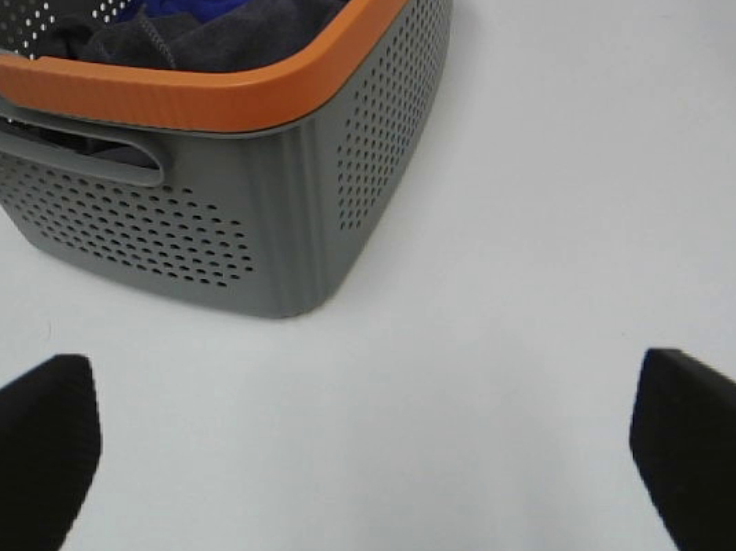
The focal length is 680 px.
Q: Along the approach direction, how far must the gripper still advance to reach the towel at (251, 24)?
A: About 0.422 metres
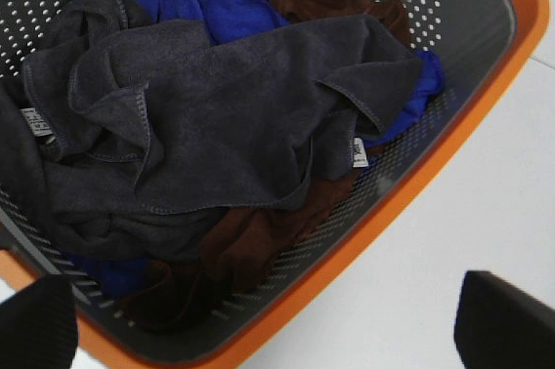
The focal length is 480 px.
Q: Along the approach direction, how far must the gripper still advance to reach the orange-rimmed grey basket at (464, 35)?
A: About 0.310 metres
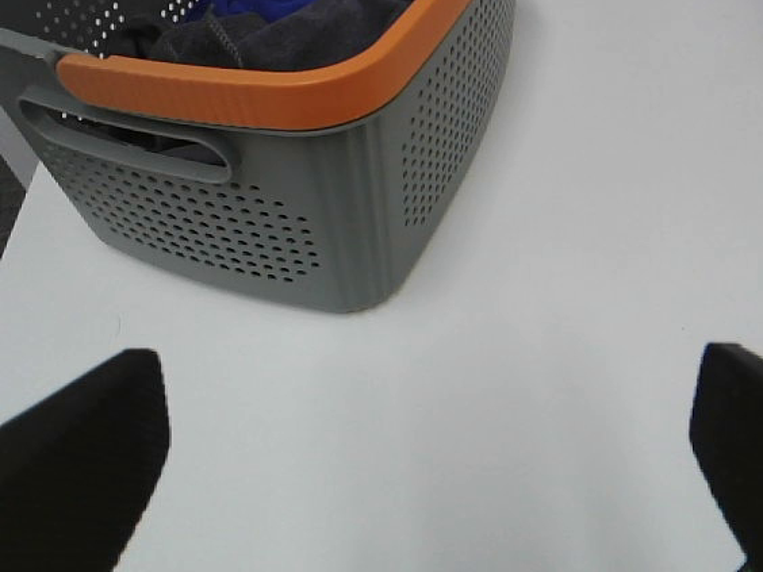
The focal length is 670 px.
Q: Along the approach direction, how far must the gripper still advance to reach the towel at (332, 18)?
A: About 0.427 metres
